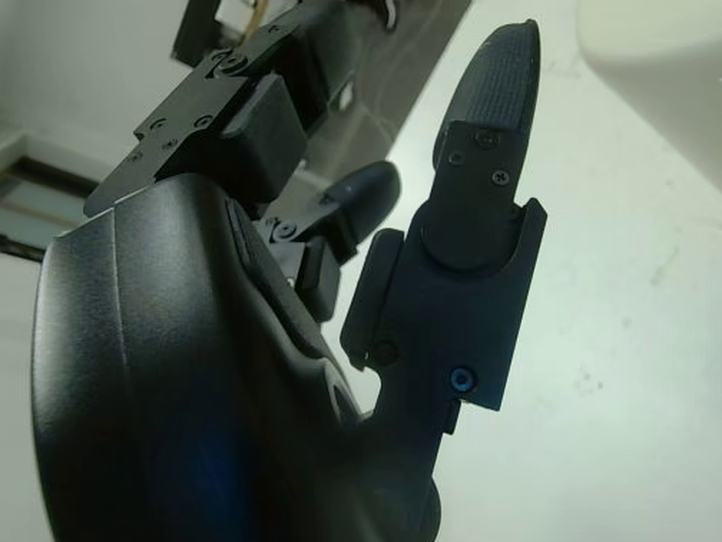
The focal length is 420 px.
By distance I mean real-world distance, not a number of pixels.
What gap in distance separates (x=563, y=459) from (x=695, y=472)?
0.03 meters

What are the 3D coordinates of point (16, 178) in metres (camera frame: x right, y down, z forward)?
(-1.355, -0.363, 1.683)

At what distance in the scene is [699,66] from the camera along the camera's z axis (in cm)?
5.3

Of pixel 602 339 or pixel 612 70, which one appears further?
pixel 602 339

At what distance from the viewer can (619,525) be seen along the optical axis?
0.10 meters

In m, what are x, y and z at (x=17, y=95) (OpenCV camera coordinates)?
(-1.341, -0.685, 1.677)

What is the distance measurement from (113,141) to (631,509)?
212.3 cm

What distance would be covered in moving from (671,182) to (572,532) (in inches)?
4.00

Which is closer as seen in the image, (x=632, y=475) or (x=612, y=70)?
(x=612, y=70)

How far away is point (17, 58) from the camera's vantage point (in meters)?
1.61

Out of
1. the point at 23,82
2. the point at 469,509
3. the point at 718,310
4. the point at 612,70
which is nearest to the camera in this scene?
the point at 612,70

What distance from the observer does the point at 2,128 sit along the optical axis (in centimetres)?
166.5

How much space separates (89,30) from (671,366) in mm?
2042

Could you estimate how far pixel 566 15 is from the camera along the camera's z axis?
0.18 meters

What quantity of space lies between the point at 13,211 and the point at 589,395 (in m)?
2.00

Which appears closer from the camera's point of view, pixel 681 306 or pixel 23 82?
pixel 681 306

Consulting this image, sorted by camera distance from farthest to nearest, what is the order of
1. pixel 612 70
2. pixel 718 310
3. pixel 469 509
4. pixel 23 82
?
pixel 23 82 > pixel 469 509 > pixel 718 310 > pixel 612 70

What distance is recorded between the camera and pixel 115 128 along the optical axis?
1788 mm

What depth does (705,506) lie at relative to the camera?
0.300 ft

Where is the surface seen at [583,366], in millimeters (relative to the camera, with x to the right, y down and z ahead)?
(66, 28, 125)

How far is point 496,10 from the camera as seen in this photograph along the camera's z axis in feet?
0.72

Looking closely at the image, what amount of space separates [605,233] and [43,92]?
84.52 inches

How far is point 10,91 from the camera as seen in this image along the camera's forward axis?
1.67 meters
